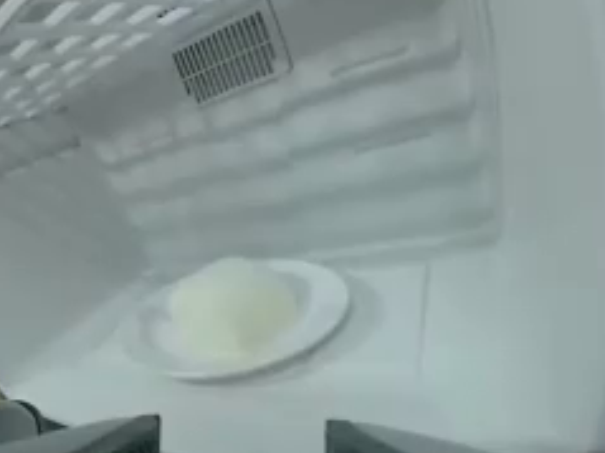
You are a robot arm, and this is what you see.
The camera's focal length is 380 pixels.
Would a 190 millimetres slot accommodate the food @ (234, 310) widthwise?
yep
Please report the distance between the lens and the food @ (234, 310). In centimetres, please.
Looks like 22.5 centimetres.
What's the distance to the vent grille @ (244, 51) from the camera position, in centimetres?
That's 28.4 centimetres.
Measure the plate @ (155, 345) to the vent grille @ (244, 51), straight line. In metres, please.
My estimate is 0.232 metres.
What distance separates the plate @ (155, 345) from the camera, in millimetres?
258 millimetres from the camera.
